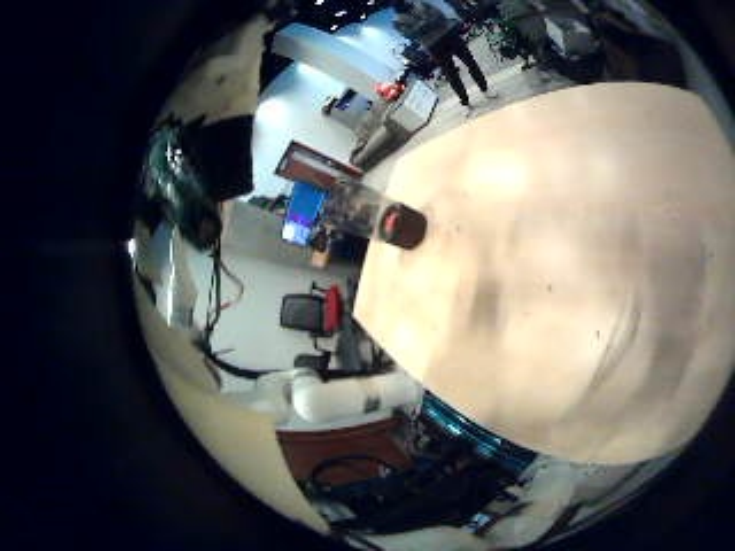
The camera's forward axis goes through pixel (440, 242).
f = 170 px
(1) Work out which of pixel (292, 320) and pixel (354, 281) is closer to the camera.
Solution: Pixel (292, 320)
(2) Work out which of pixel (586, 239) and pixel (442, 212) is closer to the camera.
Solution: Pixel (586, 239)
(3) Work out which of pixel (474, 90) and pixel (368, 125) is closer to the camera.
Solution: Pixel (474, 90)
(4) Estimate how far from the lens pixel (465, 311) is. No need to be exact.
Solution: 32 centimetres
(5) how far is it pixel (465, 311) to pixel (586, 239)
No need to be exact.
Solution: 25 centimetres
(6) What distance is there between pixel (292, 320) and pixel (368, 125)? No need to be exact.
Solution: 377 centimetres
